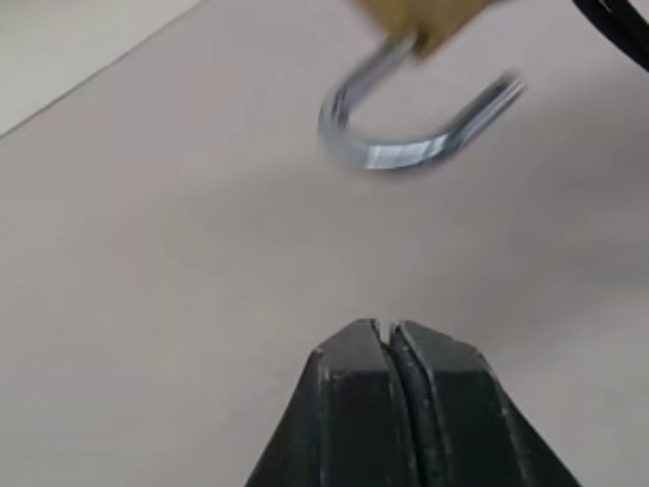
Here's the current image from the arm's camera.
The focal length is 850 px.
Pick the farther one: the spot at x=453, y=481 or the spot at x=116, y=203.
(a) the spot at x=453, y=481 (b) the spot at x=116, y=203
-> (b) the spot at x=116, y=203
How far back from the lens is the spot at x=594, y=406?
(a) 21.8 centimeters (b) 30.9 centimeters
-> (a) 21.8 centimeters
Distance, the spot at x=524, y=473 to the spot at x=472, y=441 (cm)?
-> 0.5 centimeters
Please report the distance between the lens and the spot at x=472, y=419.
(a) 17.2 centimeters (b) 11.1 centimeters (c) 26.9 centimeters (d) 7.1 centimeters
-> (d) 7.1 centimeters
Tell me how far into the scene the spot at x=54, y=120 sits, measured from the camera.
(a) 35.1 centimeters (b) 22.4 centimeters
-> (a) 35.1 centimeters
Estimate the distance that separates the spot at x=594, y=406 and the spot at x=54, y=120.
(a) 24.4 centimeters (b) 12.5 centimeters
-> (a) 24.4 centimeters
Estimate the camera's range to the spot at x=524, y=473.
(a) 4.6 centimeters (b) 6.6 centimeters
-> (b) 6.6 centimeters
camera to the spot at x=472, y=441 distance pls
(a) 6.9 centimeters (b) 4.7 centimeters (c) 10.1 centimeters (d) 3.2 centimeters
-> (a) 6.9 centimeters
